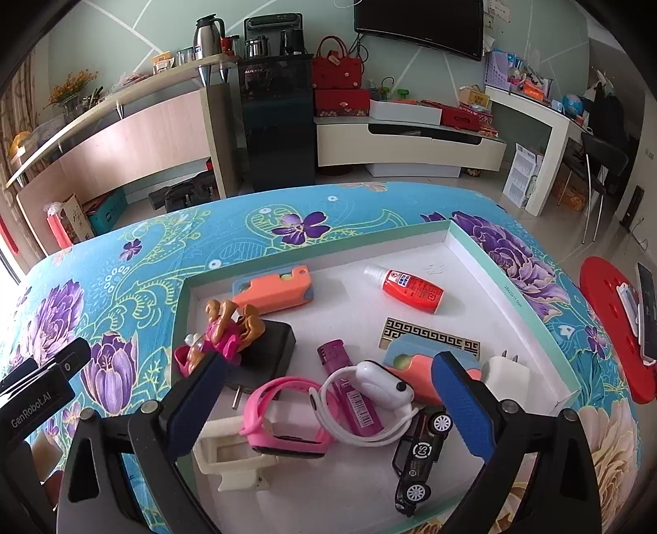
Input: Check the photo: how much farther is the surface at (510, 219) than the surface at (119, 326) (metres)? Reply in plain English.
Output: Approximately 0.127 meters.
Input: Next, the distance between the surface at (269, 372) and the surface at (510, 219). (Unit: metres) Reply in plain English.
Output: ~0.418 meters
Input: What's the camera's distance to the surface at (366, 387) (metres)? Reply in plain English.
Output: Estimated at 0.141 meters.
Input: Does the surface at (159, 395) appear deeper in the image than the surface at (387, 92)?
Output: Nope.
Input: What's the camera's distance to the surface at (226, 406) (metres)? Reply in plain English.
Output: Roughly 0.157 meters.
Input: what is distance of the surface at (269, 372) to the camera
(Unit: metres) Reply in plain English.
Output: 0.149 meters, roughly.
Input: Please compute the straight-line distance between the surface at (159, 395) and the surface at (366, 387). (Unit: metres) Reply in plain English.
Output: Somewhere around 0.166 meters.
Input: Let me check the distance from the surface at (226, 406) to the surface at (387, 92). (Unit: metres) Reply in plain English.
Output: Roughly 1.690 meters in a straight line.
